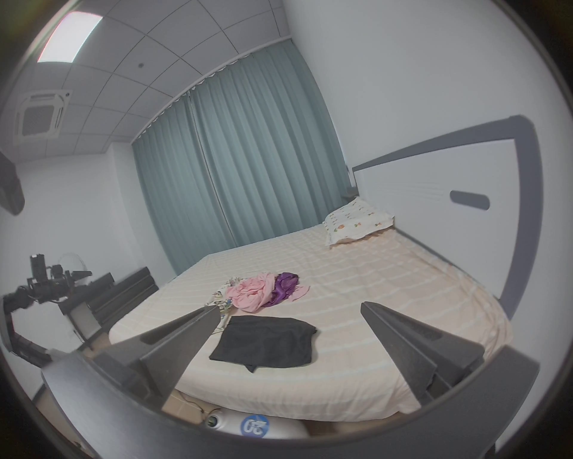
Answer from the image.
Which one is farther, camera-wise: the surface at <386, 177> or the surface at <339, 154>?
The farther one is the surface at <339, 154>.
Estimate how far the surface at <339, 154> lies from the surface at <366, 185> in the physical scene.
They're about 28.4 inches apart.
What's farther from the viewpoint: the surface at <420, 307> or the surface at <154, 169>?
The surface at <154, 169>.
